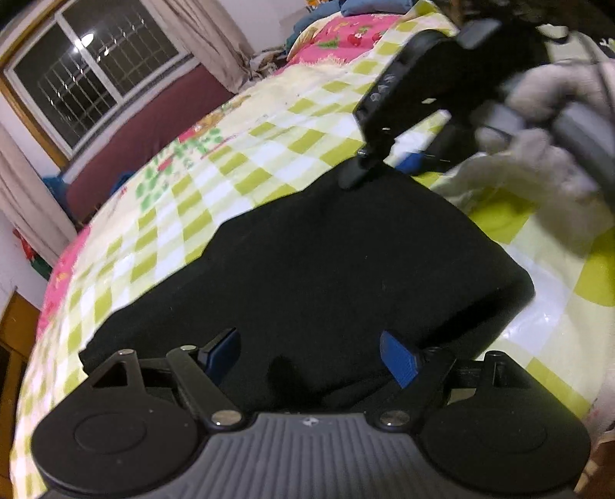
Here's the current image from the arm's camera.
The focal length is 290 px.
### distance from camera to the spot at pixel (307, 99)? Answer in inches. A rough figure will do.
The spot at pixel (307, 99) sits about 24 in away.

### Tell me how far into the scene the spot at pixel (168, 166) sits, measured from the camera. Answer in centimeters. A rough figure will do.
Roughly 80 cm.

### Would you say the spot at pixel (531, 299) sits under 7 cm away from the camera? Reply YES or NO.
NO

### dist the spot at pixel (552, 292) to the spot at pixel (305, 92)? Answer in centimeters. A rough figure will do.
It comes to 73 cm.

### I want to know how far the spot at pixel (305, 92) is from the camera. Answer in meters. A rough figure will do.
Roughly 0.66 m.

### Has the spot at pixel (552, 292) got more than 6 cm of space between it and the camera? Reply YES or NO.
YES

